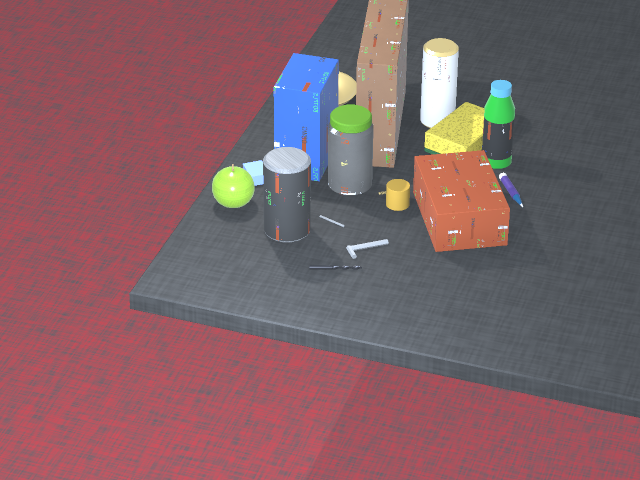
sensor-to-cylinder at pixel (398, 194) distance	2.91 m.
estimated depth of the jar at pixel (350, 150)	2.90 m.
camera-to-can at pixel (287, 194) distance	2.80 m.
line length the point at (455, 236) to the marker at pixel (510, 188)	0.17 m.
the point at (289, 168) z distance from camera	2.79 m.
the point at (487, 192) camera range	2.85 m.
estimated 3D distance, the jar at pixel (350, 150) to the point at (289, 168)	0.15 m.
